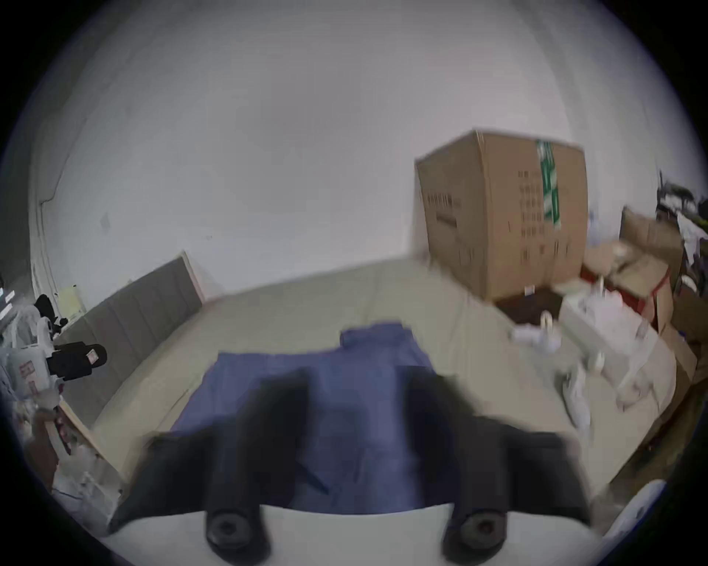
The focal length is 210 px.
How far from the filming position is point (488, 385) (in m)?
0.324

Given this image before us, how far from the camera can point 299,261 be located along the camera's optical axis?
1156mm

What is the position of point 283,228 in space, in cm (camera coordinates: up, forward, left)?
(30.0, 108.1, 38.7)

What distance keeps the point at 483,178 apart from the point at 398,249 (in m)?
0.707

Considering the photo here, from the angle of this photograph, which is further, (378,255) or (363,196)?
(378,255)

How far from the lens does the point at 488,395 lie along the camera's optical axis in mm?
303

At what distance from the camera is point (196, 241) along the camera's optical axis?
1.096 metres

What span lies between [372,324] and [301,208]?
0.765 meters

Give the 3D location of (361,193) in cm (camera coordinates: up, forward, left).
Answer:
(46.0, 101.0, -3.9)

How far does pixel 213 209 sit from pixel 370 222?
36.99 inches

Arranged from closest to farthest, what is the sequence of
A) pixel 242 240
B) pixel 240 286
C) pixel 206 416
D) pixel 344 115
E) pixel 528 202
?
pixel 206 416
pixel 528 202
pixel 344 115
pixel 242 240
pixel 240 286

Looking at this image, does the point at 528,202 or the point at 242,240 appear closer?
the point at 528,202

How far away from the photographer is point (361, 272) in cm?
103.1

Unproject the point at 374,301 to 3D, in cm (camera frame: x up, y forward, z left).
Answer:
(-6.5, 74.2, -7.3)

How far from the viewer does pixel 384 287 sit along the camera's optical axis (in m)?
0.822

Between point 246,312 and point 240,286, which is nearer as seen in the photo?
point 246,312

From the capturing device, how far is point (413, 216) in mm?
1054

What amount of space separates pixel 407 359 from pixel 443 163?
665 mm

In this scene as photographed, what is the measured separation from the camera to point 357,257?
1.148 meters

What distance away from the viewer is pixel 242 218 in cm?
105.1

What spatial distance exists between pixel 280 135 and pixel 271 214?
1.435ft

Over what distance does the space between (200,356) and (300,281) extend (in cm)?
64.3

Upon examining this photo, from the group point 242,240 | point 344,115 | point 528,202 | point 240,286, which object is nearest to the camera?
point 528,202
